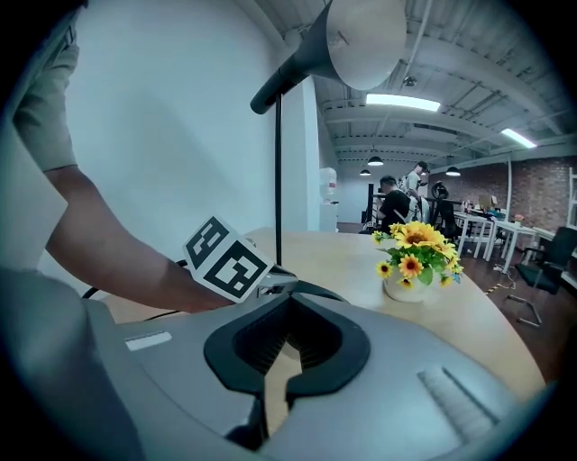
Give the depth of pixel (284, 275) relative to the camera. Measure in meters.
0.230 m
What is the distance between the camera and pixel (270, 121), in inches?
35.9 in
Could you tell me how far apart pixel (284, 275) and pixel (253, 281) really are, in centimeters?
9.8 cm
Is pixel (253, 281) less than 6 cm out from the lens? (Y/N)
N
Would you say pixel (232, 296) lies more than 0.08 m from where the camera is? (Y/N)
Y
